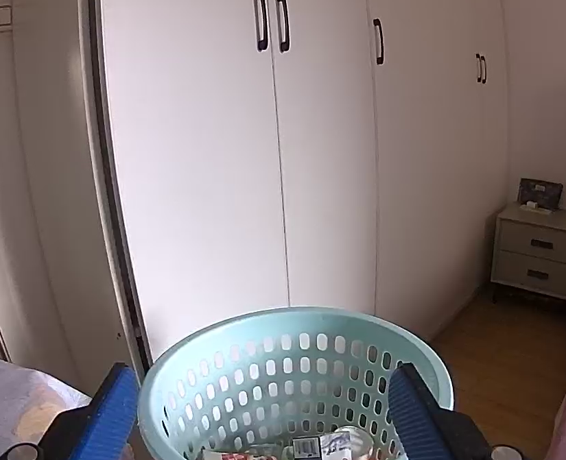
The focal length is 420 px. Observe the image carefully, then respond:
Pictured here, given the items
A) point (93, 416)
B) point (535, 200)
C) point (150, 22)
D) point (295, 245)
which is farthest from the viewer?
point (535, 200)

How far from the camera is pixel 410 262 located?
130.9 centimetres

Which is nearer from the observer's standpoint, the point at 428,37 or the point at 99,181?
the point at 99,181

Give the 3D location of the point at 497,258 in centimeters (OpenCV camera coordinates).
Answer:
(101.2, 11.8, 181.7)

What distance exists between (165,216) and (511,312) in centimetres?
168.7

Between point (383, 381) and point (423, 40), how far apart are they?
113.8cm

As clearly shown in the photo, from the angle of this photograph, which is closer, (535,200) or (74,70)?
(74,70)

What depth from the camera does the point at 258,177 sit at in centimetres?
77.9

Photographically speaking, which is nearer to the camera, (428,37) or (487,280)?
(428,37)

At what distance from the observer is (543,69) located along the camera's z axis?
5.642 feet

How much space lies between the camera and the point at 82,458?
0.238ft

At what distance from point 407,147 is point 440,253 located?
49.7cm

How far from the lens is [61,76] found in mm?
614

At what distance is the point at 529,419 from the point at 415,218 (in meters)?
0.76

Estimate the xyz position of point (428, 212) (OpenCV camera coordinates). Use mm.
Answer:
(483, -63, 1352)

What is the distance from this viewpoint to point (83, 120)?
1.867 ft

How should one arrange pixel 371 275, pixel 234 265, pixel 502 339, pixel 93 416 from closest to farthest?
1. pixel 93 416
2. pixel 234 265
3. pixel 371 275
4. pixel 502 339

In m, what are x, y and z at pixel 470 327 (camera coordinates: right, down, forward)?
(0.806, 0.402, 1.652)

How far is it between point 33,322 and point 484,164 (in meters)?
1.83

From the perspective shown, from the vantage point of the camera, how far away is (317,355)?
453 millimetres

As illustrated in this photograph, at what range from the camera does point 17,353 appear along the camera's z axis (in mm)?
981

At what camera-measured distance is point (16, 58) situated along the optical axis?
2.828 feet

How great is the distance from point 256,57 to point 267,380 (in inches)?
22.06
